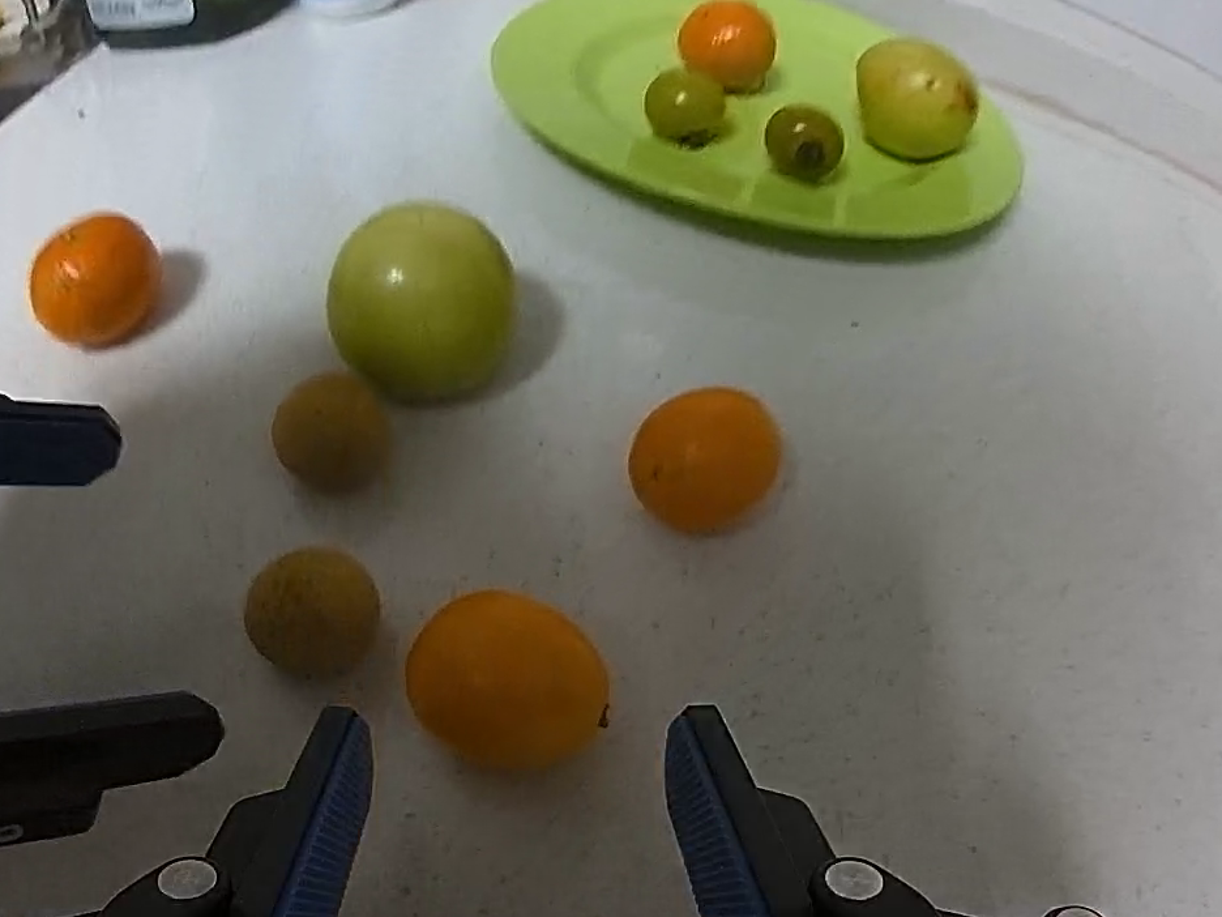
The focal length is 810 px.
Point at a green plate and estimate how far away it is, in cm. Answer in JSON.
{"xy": [575, 62], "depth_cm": 29.6}
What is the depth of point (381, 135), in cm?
28.5
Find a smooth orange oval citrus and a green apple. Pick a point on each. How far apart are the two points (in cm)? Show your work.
Smooth orange oval citrus: pixel (97, 273), depth ≈ 20.1 cm
Green apple: pixel (423, 285), depth ≈ 17.8 cm
Gap across the image ≈ 10.0 cm
Depth gap = 20.1 − 17.8 = 2.3 cm
Straight-line distance = √(gap across the image² + depth gap²) = √(10.0² + 2.3²) = 10.3 cm
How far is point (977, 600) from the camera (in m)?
0.174
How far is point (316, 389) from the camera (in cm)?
18.1
